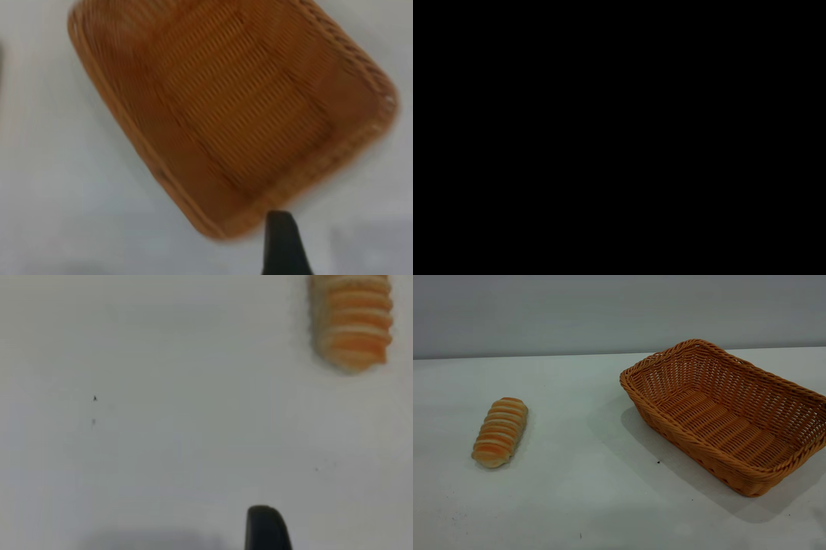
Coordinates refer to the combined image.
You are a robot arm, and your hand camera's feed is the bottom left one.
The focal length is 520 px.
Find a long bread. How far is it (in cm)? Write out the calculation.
Pixel: (352, 290)
Endpoints: (309, 293), (390, 293)
Apparent size = 390 − 309 = 81 px
True size ≈ 6.7 cm
Distance from the camera = focal length × true size / apparent size = 520 × 6.7 / 81 = 43.0 cm
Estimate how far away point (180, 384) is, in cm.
44.9
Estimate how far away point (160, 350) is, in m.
0.457
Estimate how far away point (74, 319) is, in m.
0.463
